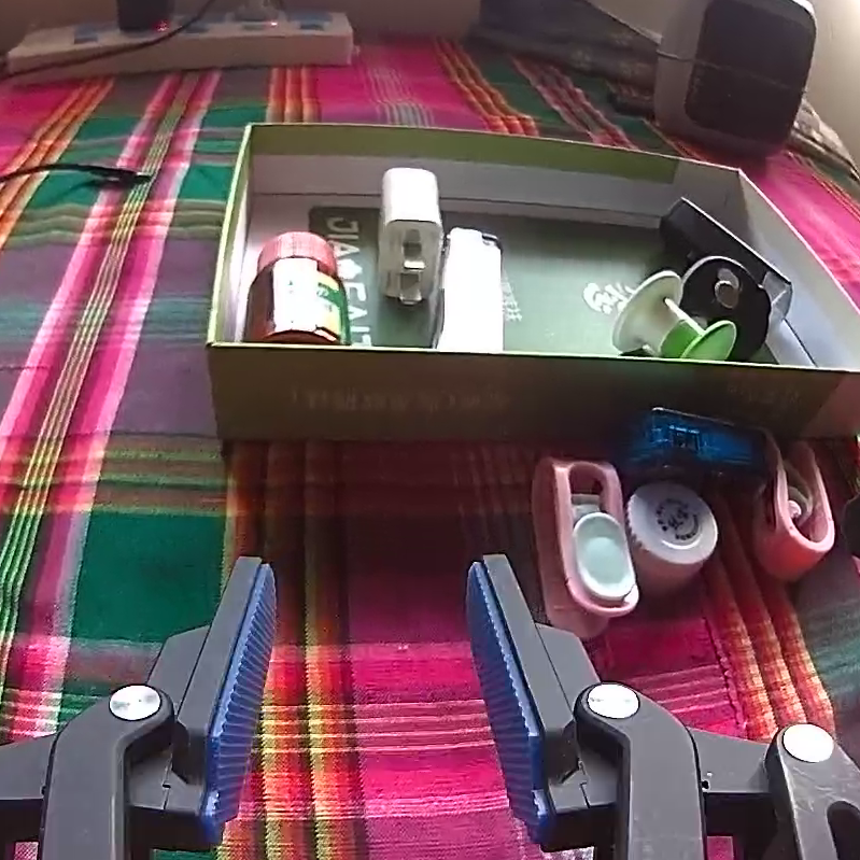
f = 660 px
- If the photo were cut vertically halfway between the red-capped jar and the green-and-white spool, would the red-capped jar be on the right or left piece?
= left
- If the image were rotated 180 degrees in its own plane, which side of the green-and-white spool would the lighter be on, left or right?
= right
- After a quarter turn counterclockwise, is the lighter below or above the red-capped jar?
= above
